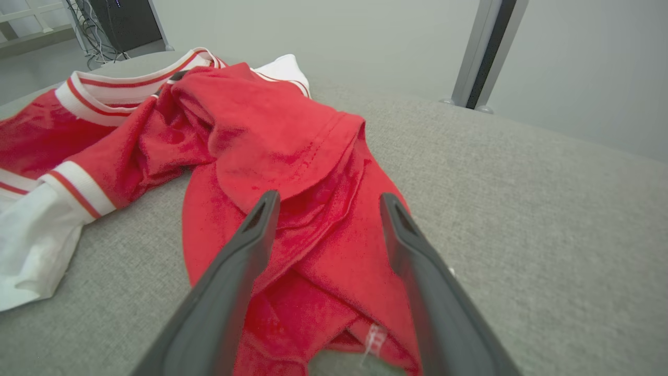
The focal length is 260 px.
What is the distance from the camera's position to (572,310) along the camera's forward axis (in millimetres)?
112

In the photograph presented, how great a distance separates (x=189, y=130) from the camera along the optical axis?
0.171 metres

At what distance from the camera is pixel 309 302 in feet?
0.356

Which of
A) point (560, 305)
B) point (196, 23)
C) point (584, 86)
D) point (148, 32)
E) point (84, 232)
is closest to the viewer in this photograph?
point (560, 305)

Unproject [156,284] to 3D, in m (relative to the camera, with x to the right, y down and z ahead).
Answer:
(-0.087, 0.049, 0.122)

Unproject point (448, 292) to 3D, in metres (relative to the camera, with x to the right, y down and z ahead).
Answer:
(0.029, 0.028, 0.064)

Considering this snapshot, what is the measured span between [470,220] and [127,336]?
7.14 inches

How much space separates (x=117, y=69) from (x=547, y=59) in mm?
694

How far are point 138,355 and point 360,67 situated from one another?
24.45 inches

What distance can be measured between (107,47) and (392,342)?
227.3cm

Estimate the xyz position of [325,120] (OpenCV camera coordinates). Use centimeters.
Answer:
(-0.5, -3.6, 14.5)

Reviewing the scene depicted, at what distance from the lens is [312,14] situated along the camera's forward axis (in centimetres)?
58.1

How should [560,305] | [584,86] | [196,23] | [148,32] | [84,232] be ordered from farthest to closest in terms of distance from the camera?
1. [148,32]
2. [196,23]
3. [584,86]
4. [84,232]
5. [560,305]

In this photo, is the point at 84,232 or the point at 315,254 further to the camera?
the point at 84,232

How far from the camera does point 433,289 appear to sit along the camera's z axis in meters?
0.066

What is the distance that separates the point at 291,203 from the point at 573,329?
0.139m

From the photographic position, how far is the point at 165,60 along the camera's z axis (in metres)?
0.394

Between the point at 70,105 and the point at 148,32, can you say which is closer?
the point at 70,105

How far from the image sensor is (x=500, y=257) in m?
0.132

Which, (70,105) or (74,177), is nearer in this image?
(74,177)

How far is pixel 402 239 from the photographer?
8.1 centimetres

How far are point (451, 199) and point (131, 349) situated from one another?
18.1 cm

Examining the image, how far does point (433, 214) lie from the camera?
0.503 ft
